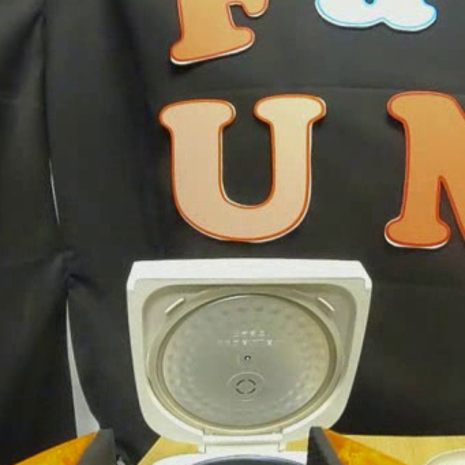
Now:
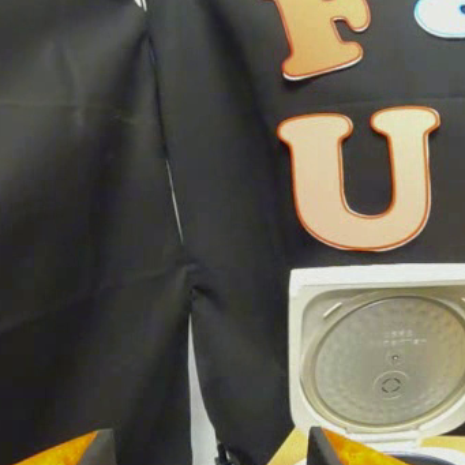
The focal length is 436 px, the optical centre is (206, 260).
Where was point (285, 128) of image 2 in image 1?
[167, 114]
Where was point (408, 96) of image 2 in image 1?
[295, 84]
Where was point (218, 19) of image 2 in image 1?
[116, 2]
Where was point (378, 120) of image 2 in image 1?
[262, 108]
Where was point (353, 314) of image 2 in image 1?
[199, 311]
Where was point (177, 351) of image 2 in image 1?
[54, 341]
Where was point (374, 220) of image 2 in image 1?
[252, 210]
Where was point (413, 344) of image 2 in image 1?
[266, 344]
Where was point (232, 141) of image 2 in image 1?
[115, 125]
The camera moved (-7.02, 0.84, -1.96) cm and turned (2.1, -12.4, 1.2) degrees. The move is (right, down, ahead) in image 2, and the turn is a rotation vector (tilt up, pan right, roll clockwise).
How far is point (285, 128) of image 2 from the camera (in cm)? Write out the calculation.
Same point in image 1: (167, 114)
Lens distortion: too large to triangulate
Depth by eye ≈ 89.2 cm
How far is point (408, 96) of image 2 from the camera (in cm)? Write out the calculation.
Same point in image 1: (295, 84)
Lens distortion: too large to triangulate
Depth by eye ≈ 71.7 cm
